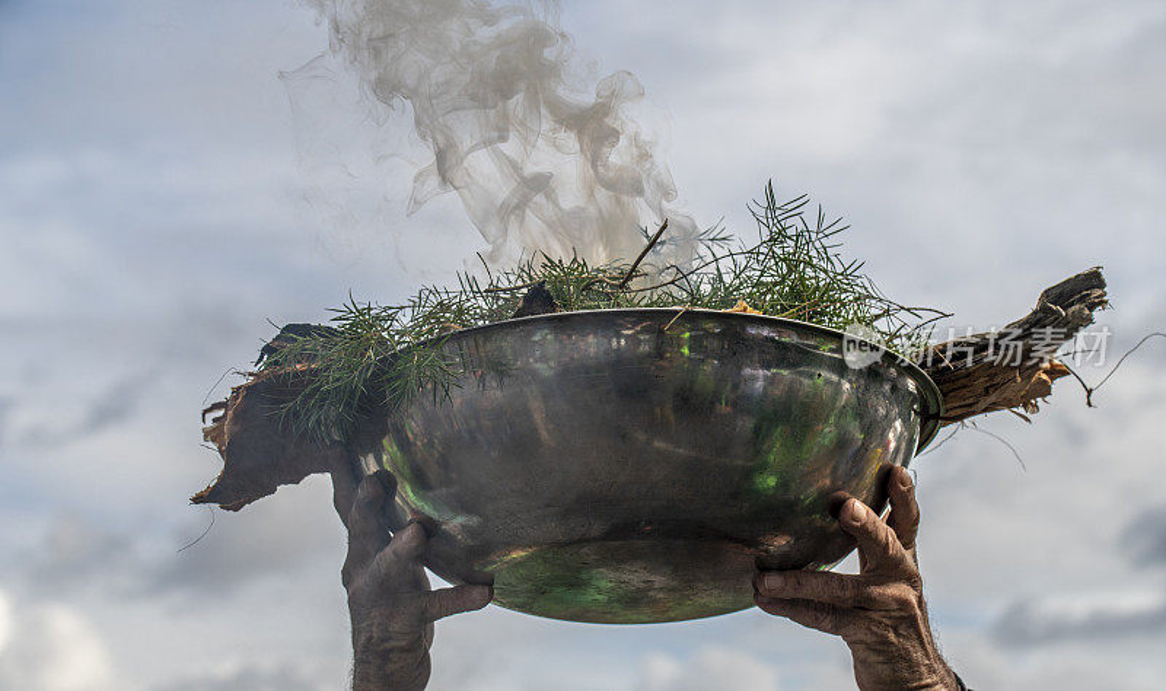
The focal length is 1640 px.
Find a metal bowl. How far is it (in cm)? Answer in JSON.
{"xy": [647, 458], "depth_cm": 100.8}
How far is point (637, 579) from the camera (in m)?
1.08
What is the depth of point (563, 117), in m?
1.42
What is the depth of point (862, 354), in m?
1.05
